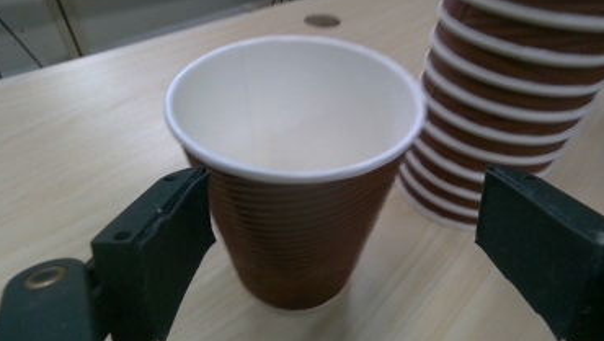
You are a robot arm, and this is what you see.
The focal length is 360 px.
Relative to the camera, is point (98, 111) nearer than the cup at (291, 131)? No
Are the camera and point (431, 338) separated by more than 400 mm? No
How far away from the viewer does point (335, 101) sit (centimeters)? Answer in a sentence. Looking through the camera, point (335, 101) is about 17.3 cm away.
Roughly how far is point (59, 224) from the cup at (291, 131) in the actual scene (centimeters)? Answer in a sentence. The vector from point (59, 224) to the cup at (291, 131) has a length of 15.3 cm.
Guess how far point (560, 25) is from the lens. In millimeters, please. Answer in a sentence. In camera coordinates, point (560, 25) has a depth of 133 mm.
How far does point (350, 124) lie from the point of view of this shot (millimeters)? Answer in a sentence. Looking through the camera, point (350, 124) is about 172 mm away.
